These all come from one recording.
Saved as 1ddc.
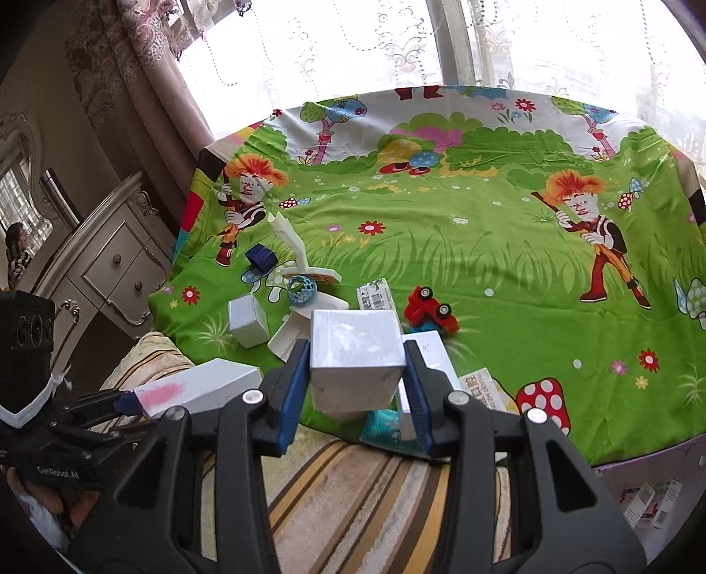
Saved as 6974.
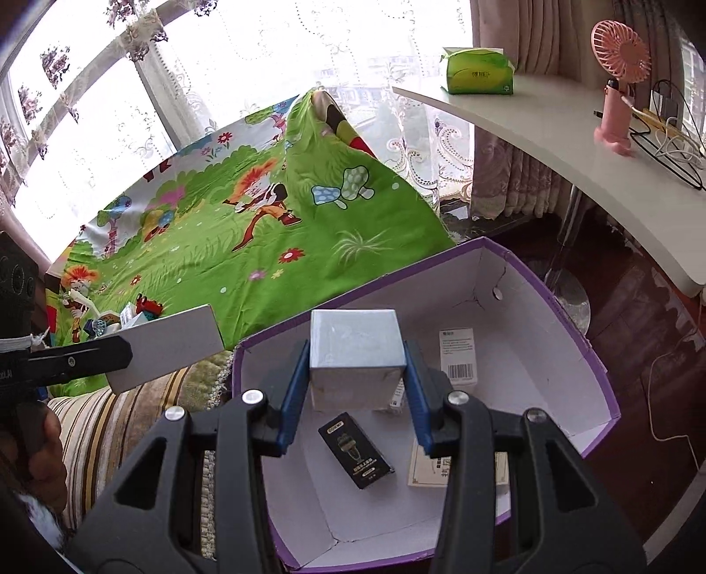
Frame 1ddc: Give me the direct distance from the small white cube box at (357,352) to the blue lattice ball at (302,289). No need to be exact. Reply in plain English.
Around 182 millimetres, point to point.

